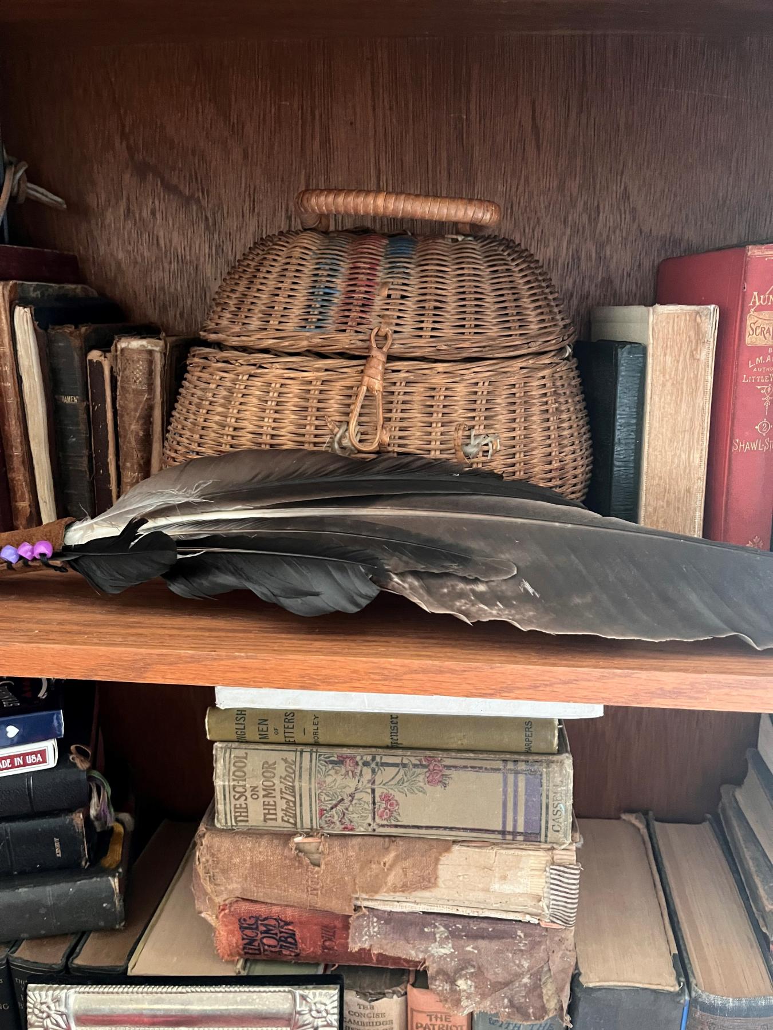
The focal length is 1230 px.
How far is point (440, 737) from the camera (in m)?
0.666
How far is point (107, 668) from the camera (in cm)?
56.3
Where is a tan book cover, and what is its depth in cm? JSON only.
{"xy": [389, 875], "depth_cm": 67.0}
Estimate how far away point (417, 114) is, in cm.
77.6
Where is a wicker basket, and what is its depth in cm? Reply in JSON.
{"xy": [410, 336], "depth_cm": 63.2}
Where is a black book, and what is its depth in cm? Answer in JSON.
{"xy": [77, 400], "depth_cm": 69.3}
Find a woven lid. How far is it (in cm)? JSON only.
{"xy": [390, 294], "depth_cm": 63.8}
